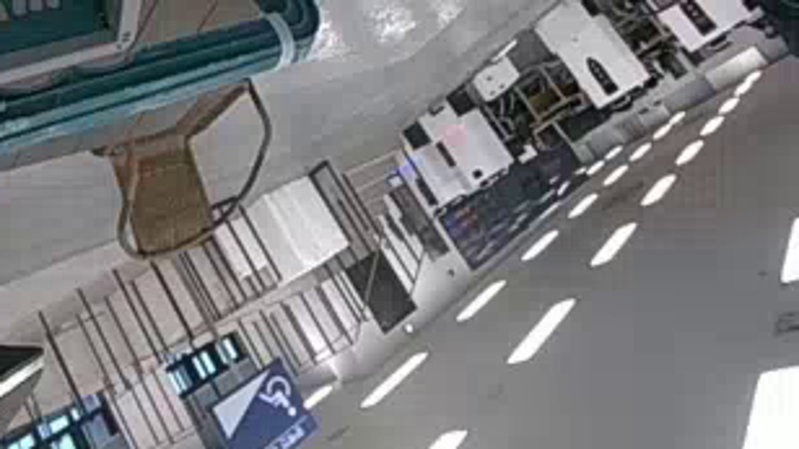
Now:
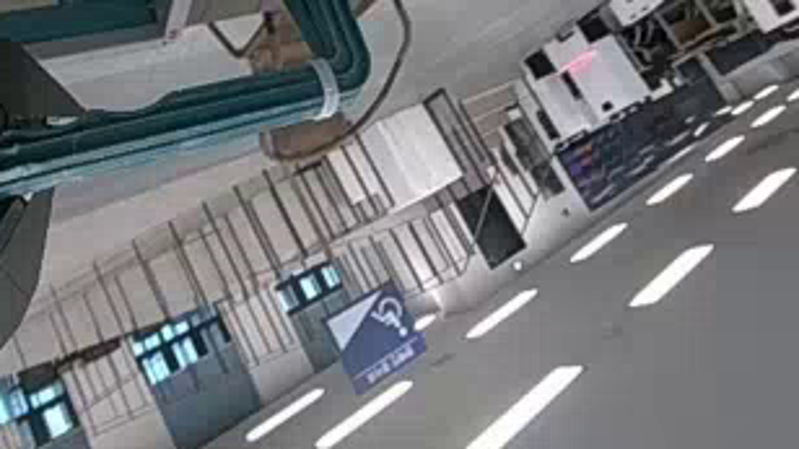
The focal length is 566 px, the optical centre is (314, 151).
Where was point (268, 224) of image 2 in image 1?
[153, 304]
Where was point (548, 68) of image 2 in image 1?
[424, 139]
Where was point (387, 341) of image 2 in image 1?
[276, 423]
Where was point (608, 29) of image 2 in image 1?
[473, 103]
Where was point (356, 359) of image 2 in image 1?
[244, 446]
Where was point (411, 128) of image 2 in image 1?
[297, 200]
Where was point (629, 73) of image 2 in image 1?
[494, 143]
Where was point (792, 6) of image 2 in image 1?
[616, 87]
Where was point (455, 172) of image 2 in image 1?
[341, 242]
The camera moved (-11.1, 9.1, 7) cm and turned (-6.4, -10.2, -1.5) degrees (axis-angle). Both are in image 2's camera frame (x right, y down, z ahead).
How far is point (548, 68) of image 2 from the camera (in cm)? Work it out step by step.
Match in image 1: (424, 139)
Lens distortion: small
With the camera's turn undone = (424, 139) rotated by (6.4, 10.2, 1.5) degrees = (536, 77)
Parallax in x = 536 - 548 = -12 px
Pixels from centre = 536 - 314 = 222 px
Depth = (focal length × move right - pixels from centre × move ahead) / parallax = (566 × (-11.1) - 222 × 7) / (-12) = (-6282.6 - 1554) / (-12) = -7836.6 / (-12) = 653.1 cm
